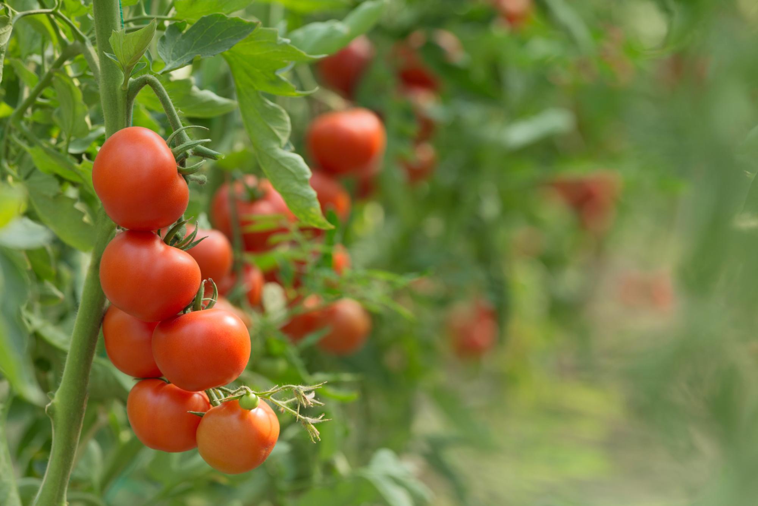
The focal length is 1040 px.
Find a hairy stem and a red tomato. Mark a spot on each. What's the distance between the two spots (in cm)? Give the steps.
Hairy stem: pixel (166, 109), depth: about 66.4 cm
Red tomato: pixel (139, 180), depth: about 63.8 cm
Offset in the image plane: about 4.9 cm
Depth offset = 66.4 - 63.8 = 2.6 cm
Distance = sqrt(offset in the image plane^2 + depth offset^2) = sqrt(4.9^2 + 2.6^2) = 5.5 cm
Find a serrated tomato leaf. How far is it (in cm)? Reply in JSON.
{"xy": [201, 40], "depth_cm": 69.3}
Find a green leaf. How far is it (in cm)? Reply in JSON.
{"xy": [274, 153], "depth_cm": 76.2}
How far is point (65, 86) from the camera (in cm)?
75.4
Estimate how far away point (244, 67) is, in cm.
75.6
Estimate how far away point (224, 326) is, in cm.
68.2
